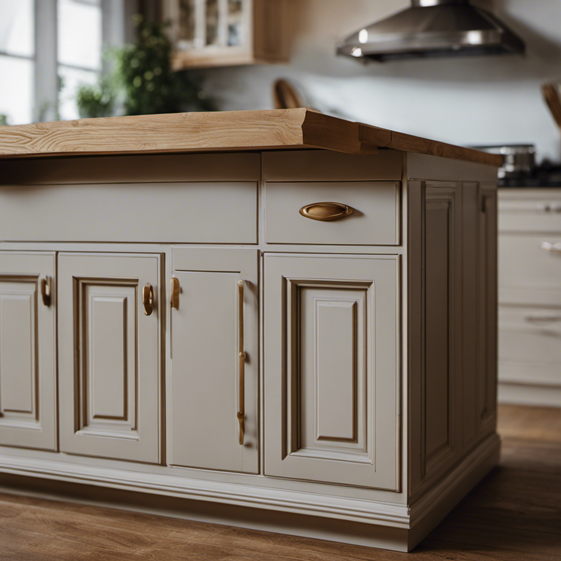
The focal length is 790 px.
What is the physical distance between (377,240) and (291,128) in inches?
12.5

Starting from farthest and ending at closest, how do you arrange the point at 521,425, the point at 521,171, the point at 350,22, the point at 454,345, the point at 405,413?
the point at 350,22
the point at 521,171
the point at 521,425
the point at 454,345
the point at 405,413

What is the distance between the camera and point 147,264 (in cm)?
185

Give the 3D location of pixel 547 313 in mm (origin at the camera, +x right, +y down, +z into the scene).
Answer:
(1106, 137, 3283)

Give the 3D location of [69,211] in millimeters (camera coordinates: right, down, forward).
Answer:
(-512, -168, 1922)

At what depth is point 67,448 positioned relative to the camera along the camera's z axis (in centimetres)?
196

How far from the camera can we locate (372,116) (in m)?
4.31

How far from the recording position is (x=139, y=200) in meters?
1.86

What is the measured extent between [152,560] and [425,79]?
316 centimetres

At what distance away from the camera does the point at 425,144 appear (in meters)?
1.73

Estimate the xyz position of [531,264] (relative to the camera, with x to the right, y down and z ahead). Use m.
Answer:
(1.04, -0.06, 3.29)

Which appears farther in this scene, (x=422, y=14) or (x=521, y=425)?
(x=422, y=14)

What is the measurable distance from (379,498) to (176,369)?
0.54 m

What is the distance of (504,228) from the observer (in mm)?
3309

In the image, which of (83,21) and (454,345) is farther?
(83,21)

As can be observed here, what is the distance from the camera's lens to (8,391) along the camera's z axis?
79.2 inches

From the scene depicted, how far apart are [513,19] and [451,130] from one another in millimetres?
609

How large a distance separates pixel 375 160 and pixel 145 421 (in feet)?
2.67

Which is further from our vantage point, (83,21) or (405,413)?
(83,21)

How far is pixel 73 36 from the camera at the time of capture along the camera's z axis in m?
4.32

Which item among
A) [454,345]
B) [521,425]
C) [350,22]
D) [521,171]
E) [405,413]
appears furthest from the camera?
[350,22]

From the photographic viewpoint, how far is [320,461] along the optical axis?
1731 millimetres

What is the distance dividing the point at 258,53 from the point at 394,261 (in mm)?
2920
